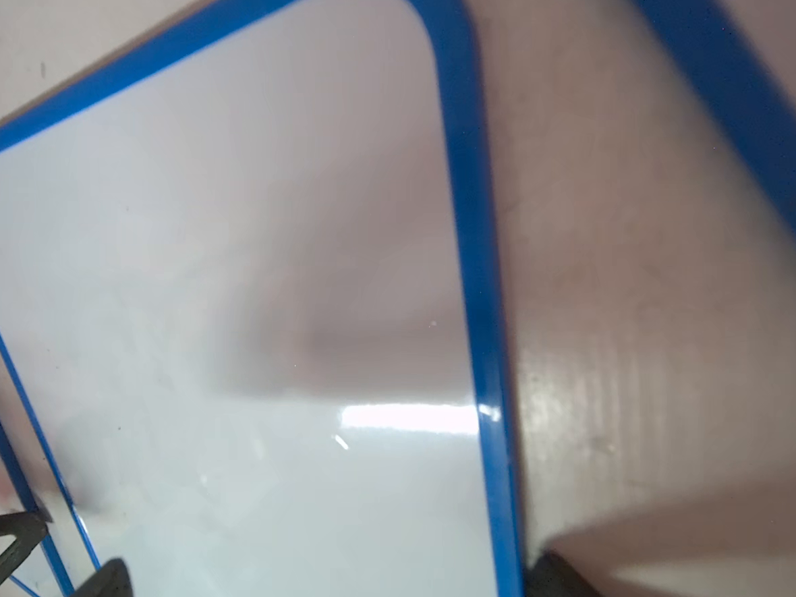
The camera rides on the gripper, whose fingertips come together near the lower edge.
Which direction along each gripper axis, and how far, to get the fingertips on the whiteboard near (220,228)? 29mm to the left, 58mm up, 47mm forward
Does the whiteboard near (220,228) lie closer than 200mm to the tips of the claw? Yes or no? Yes
